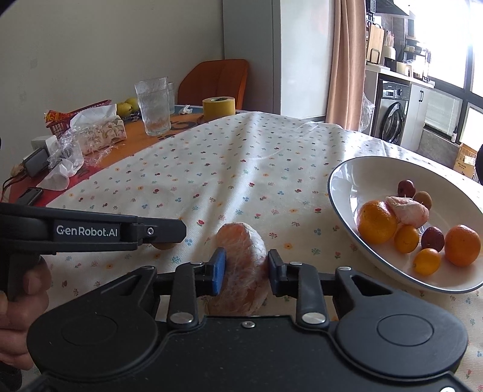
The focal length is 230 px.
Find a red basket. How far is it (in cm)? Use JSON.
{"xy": [61, 124], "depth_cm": 46.1}
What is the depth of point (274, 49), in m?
0.83
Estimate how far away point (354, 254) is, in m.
0.18
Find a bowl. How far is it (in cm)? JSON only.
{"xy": [361, 180], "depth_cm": 24.1}
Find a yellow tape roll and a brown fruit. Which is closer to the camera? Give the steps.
Yellow tape roll: pixel (219, 106), depth ≈ 49.9 cm
Brown fruit: pixel (423, 197), depth ≈ 20.3 cm
Comparison: 20.3 < 49.9
Answer: brown fruit
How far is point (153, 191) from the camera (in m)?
0.26
